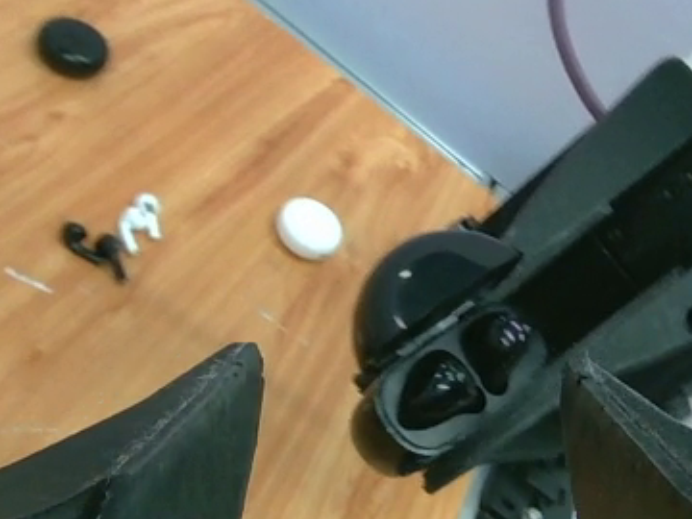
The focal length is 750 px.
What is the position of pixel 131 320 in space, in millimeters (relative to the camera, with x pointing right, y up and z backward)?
(-125, -36, -452)

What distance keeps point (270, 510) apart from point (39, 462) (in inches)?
13.86

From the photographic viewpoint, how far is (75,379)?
0.414 meters

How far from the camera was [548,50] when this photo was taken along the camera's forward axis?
72.3cm

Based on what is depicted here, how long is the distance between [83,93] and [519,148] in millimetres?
447

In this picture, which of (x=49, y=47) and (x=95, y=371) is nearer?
(x=95, y=371)

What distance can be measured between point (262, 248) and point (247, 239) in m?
0.013

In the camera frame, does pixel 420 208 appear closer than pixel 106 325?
No

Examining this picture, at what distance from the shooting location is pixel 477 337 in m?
0.153

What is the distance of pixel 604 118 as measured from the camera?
0.196 metres

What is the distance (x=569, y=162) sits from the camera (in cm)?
19.5

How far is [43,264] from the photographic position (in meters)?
0.446

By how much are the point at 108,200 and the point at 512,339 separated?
393 mm

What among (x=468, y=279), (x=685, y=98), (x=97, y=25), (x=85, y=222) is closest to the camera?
(x=468, y=279)

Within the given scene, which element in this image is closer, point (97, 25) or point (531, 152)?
point (97, 25)

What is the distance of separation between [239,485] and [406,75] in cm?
71.1

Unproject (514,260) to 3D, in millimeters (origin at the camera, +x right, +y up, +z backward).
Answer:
(36, 0, -158)

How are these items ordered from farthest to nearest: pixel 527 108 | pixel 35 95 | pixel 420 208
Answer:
1. pixel 527 108
2. pixel 420 208
3. pixel 35 95

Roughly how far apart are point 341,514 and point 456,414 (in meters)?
0.319

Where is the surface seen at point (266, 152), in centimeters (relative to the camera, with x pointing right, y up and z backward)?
(-6.1, 8.3, -59.8)

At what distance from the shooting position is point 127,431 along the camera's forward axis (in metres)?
0.099

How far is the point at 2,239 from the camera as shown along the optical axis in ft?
1.453

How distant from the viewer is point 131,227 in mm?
486
